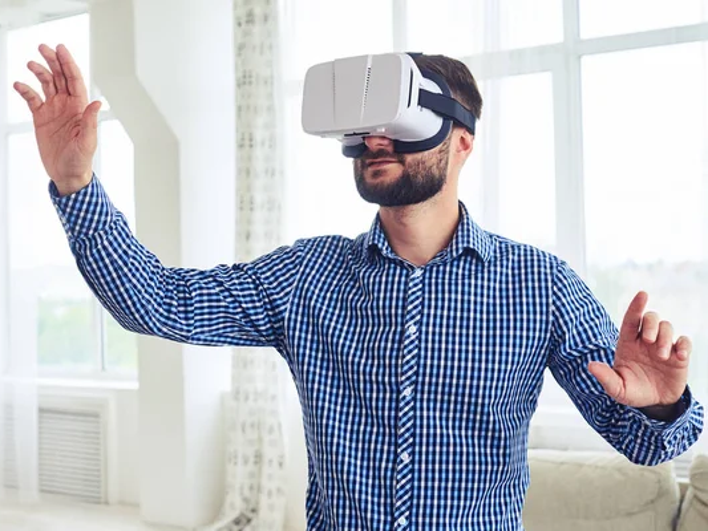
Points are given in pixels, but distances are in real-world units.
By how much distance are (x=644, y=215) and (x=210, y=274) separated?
7.69 feet

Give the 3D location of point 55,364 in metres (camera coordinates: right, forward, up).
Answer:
(-1.70, 5.69, -0.56)

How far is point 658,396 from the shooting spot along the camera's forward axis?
4.18 ft

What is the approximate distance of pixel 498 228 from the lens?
3.73m

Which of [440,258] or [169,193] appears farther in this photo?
[169,193]

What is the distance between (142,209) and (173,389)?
83 centimetres

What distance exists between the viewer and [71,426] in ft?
17.3

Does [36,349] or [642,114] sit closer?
[642,114]

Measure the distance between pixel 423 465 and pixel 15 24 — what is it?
4940mm

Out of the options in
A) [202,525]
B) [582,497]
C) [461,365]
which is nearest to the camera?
[461,365]

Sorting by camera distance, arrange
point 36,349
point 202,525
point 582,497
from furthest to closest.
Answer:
point 36,349 → point 202,525 → point 582,497

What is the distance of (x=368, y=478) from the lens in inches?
55.4

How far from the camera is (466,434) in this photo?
4.62 feet

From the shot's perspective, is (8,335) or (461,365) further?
(8,335)

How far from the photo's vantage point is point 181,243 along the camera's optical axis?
4428 millimetres

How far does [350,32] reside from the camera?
13.9 feet

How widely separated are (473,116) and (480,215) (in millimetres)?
2205

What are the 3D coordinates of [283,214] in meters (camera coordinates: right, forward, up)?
(-0.30, 4.27, 0.22)

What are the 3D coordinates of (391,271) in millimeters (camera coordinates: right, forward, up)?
(56, 1502, -9)

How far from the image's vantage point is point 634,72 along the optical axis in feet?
11.7

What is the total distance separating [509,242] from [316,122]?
1.21 ft

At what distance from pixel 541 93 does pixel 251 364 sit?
1651 millimetres

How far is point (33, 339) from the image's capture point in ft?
17.3
